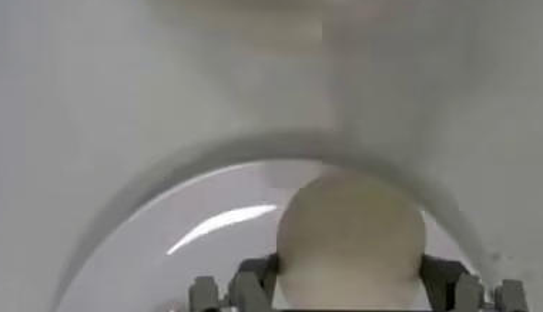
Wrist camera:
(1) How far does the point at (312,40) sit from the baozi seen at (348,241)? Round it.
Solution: 20 centimeters
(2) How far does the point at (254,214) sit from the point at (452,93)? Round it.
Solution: 19 centimeters
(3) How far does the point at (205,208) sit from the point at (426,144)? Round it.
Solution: 18 centimeters
